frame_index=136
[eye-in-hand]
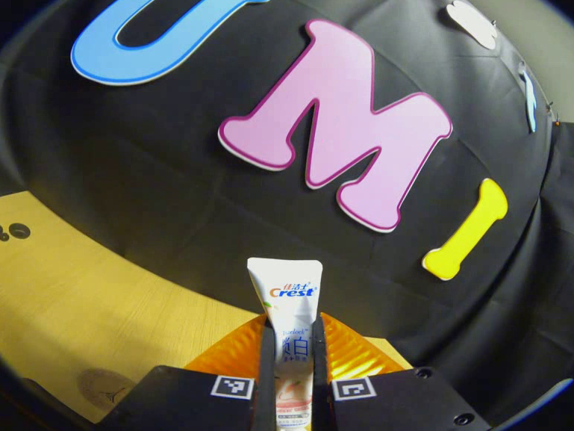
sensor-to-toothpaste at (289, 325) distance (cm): 11.9
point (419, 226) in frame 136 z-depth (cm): 42.8
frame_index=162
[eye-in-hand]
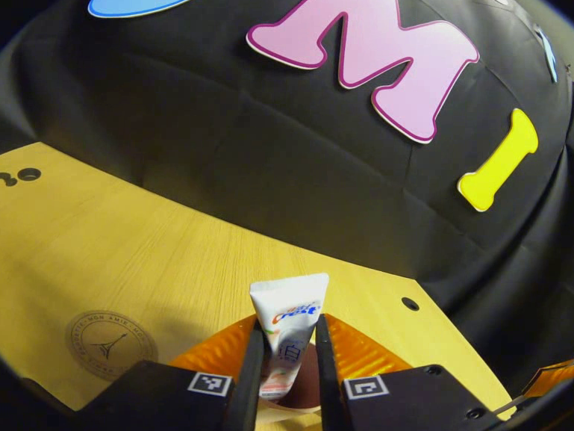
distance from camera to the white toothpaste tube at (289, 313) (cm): 11.7
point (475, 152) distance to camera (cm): 36.7
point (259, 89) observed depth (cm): 30.0
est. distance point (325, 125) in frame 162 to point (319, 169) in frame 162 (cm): 8.5
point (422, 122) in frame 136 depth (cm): 35.4
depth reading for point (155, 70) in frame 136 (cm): 26.0
